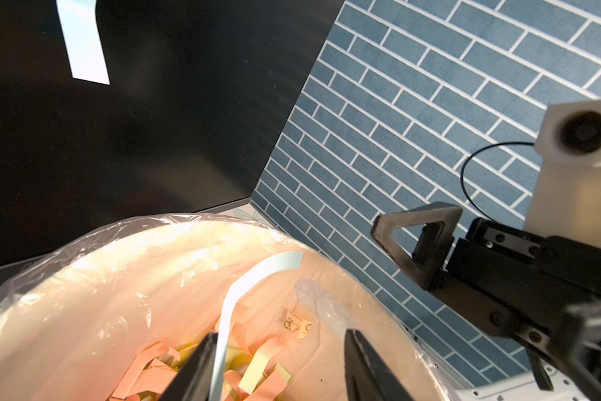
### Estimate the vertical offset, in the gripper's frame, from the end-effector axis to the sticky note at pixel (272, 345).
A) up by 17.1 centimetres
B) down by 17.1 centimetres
B)

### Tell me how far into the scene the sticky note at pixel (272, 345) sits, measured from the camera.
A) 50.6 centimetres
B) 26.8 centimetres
B)

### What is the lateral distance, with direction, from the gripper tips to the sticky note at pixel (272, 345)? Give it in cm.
left by 1.1 centimetres

